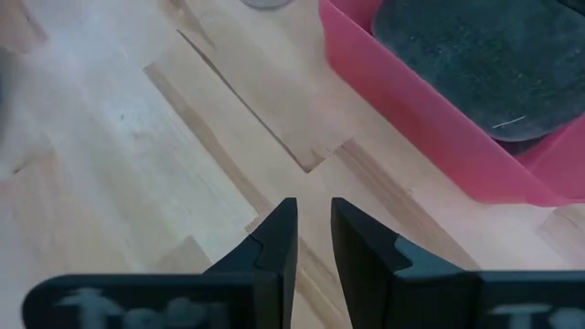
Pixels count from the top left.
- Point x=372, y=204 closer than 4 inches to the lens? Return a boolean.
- false
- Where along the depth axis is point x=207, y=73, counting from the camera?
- about 9.5 inches
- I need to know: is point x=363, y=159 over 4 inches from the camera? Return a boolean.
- true
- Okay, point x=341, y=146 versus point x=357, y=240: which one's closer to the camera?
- point x=357, y=240
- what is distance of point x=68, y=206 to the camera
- about 8.3 inches
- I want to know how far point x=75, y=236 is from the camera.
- about 8.1 inches
